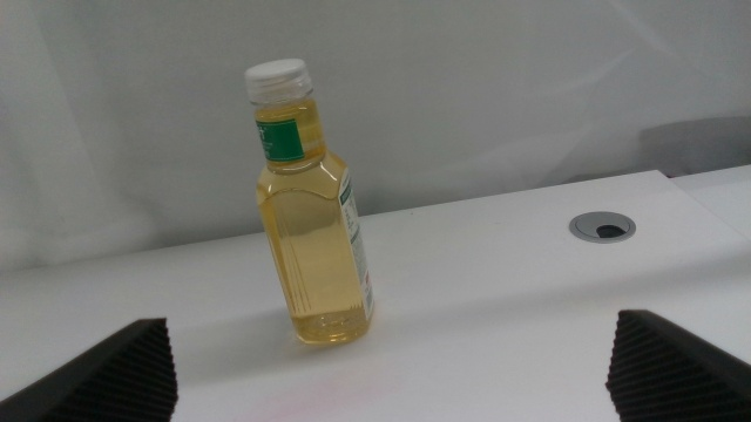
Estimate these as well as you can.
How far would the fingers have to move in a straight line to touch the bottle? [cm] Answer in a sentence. From the end effector fingertips to the bottle it is 22.1 centimetres.
